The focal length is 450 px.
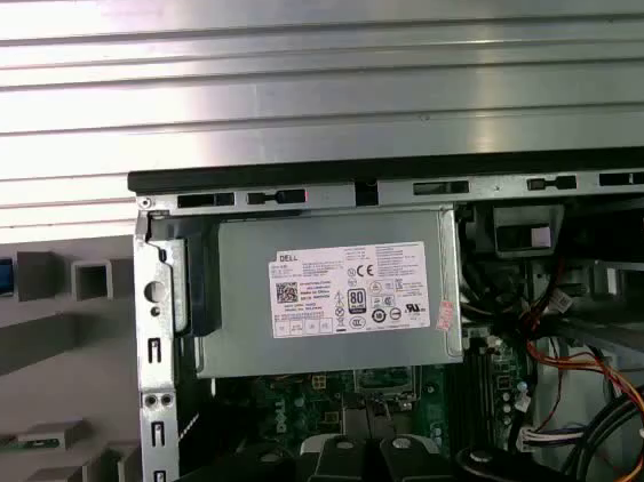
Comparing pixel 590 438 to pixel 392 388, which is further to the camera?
pixel 392 388

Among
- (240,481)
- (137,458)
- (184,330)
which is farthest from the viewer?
(137,458)

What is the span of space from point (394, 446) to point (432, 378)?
0.261 metres

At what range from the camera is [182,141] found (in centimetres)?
38.3

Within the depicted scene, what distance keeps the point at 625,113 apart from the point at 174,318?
398 mm

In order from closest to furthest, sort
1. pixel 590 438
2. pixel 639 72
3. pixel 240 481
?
pixel 240 481 → pixel 590 438 → pixel 639 72

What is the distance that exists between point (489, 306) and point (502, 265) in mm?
37

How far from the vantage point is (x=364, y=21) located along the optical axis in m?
0.382

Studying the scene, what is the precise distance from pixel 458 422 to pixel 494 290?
10.9 cm

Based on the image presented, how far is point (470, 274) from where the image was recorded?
36.2 centimetres

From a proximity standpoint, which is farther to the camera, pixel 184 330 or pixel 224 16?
pixel 224 16

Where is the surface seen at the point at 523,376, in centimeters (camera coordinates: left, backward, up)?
(-16.1, -35.6, -10.8)

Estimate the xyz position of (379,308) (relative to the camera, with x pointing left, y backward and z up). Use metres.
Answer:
(-0.028, -0.222, -0.033)

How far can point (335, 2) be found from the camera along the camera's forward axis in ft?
1.254

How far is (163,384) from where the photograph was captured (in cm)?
20.8

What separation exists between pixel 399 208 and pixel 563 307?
18.5 cm

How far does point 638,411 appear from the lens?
11.04 inches

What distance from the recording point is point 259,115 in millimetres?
382

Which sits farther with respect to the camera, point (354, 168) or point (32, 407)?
point (32, 407)

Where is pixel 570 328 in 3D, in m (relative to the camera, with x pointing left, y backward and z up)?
(-0.176, -0.314, -0.062)

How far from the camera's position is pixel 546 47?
0.380m

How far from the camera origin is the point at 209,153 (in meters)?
0.383

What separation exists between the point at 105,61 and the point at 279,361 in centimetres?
31.2
